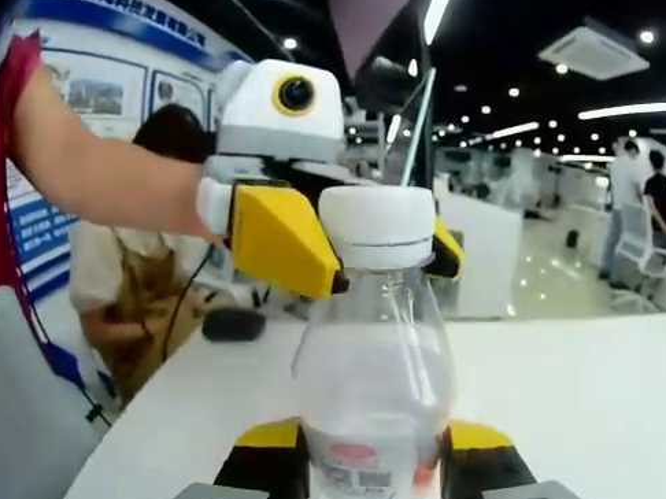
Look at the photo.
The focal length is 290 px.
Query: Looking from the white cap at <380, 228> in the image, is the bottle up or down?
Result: Down.
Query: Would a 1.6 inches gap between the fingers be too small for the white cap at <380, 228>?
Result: No.
